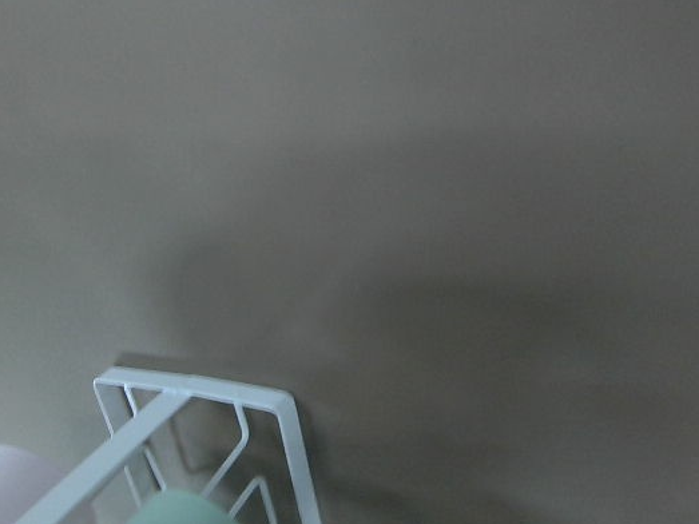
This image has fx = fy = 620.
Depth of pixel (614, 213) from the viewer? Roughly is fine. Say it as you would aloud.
Twenty-two centimetres
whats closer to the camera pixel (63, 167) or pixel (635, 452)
Pixel (635, 452)
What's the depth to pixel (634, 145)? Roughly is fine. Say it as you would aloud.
Twenty centimetres
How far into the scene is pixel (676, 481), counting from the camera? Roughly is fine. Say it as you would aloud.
Twenty-five centimetres
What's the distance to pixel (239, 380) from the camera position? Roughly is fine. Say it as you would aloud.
Thirty-three centimetres
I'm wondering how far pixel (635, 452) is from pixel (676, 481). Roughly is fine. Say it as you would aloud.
Two centimetres
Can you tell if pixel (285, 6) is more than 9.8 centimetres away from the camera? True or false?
True
